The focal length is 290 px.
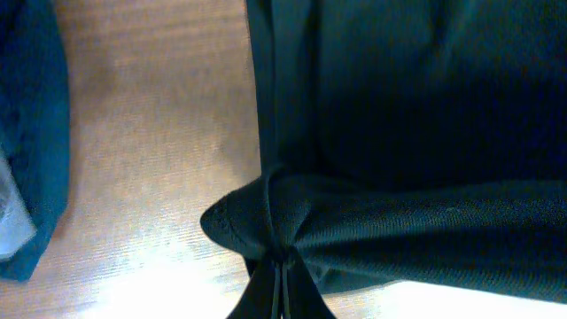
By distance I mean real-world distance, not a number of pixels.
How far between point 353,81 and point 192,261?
0.17 meters

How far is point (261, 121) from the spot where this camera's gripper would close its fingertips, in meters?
0.11

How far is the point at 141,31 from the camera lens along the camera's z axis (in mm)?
177

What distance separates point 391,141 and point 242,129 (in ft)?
0.33

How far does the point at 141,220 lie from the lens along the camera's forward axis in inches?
8.00

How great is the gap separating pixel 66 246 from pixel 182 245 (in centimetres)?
8.5

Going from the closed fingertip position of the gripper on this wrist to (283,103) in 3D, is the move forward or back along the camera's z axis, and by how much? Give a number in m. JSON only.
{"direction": "forward", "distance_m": 0.091}

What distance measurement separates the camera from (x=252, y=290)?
0.215 ft

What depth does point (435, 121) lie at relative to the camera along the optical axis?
194 millimetres

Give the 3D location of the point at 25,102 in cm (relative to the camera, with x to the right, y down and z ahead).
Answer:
(-15.5, -3.5, 17.0)

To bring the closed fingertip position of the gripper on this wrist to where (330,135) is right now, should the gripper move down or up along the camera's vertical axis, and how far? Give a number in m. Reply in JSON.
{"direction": "up", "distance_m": 0.051}

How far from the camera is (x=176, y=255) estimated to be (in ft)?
0.69

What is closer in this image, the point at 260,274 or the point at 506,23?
the point at 260,274

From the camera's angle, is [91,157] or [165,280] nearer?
[91,157]

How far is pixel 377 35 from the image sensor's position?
18.1 centimetres

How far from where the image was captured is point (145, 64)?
0.596ft

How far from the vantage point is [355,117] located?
193 mm

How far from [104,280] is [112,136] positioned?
10.9 cm

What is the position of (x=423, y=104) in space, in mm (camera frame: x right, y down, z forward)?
(93, -37, 192)

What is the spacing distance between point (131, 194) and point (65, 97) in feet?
0.24

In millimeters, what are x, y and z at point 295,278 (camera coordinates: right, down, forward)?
(3, 29, 71)

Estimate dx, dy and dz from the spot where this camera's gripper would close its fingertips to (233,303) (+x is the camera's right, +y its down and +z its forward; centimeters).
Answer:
(-3.8, 7.6, 12.4)

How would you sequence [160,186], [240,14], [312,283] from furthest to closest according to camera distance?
1. [160,186]
2. [240,14]
3. [312,283]

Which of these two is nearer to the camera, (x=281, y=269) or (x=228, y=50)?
(x=281, y=269)

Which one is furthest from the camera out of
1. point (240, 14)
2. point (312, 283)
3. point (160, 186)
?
point (160, 186)

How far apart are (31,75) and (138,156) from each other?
0.240 ft

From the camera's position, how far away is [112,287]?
0.21 meters
